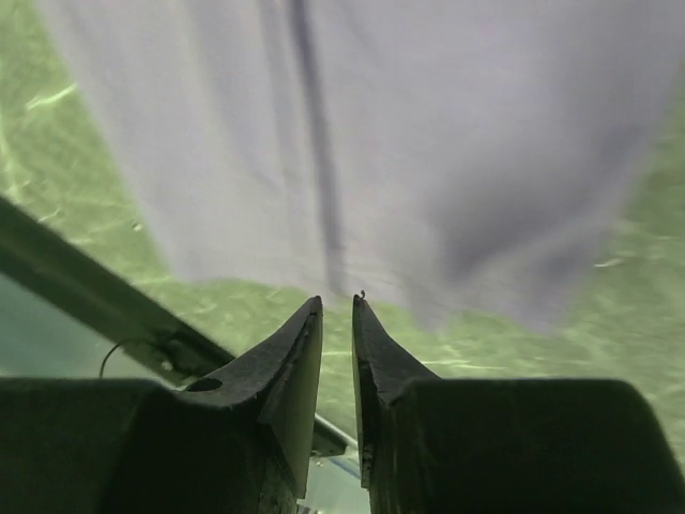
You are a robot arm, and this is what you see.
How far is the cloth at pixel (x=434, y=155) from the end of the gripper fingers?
Looks like 2.9 inches.
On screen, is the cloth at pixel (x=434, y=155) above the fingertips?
Yes.
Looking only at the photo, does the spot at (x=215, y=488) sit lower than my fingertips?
Yes.
